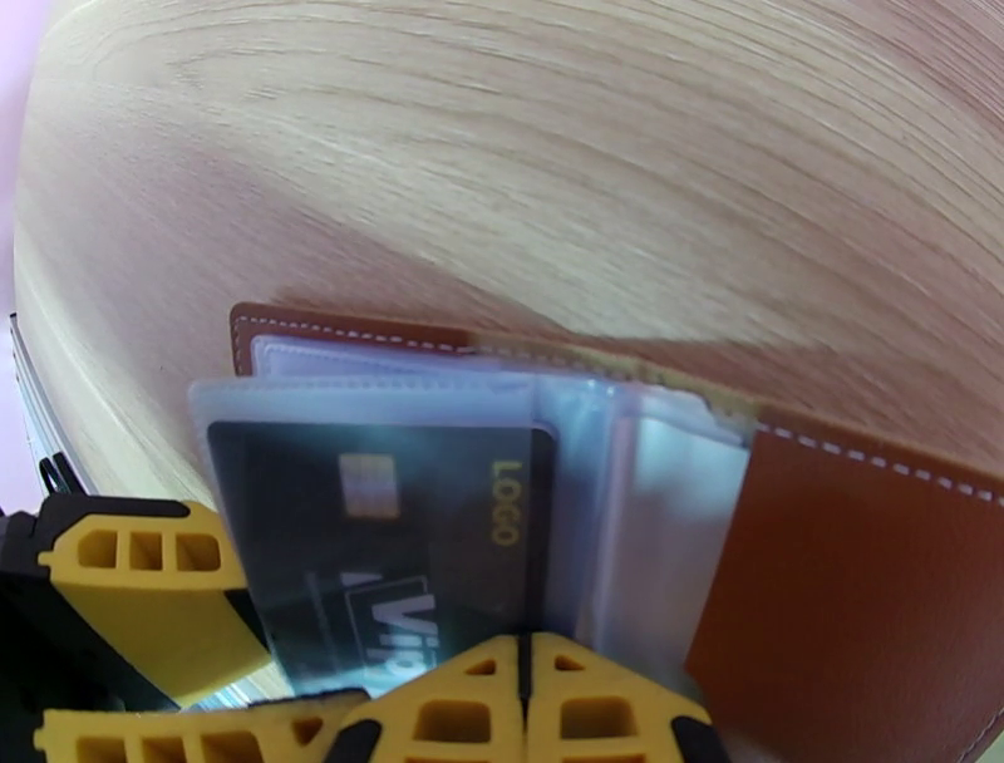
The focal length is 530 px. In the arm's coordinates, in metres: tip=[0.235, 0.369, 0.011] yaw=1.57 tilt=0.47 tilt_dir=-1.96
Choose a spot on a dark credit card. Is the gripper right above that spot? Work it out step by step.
Dark credit card: at (377, 526)
Where the gripper would land: (546, 637)
Error right in the image ≈ -0.022 m
Error up in the image ≈ 0.030 m
Image right, in the arm's axes = (cos(yaw), sin(yaw)) = (cos(1.57), sin(1.57)) = (0.001, 1.000)
Image up, in the arm's axes = (-sin(yaw), cos(yaw)) = (-1.000, 0.001)
Move = error right * image right + error up * image up = -0.022 * (0.001, 1.000) + 0.030 * (-1.000, 0.001) = (-0.030, -0.022) m
Target = tip + move = (0.235, 0.369) + (-0.030, -0.022) = (0.205, 0.347) m
Distance to move = sqrt((-0.030)^2 + (-0.022)^2) = 0.037 m
Lined up (within 0.02 m)? 0.037 >= 0.02, so no
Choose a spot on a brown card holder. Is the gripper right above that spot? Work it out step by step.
Brown card holder: at (854, 540)
Where the gripper would land: (546, 637)
Error right in the image ≈ 0.048 m
Error up in the image ≈ 0.036 m
Image right, in the arm's axes = (cos(yaw), sin(yaw)) = (cos(1.57), sin(1.57)) = (0.001, 1.000)
Image up, in the arm's axes = (-sin(yaw), cos(yaw)) = (-1.000, 0.001)
Move = error right * image right + error up * image up = 0.048 * (0.001, 1.000) + 0.036 * (-1.000, 0.001) = (-0.036, 0.048) m
Target = tip + move = (0.235, 0.369) + (-0.036, 0.048) = (0.199, 0.417) m
Distance to move = sqrt((-0.036)^2 + 0.048^2) = 0.060 m
Lined up (within 0.02 m)? 0.060 >= 0.02, so no
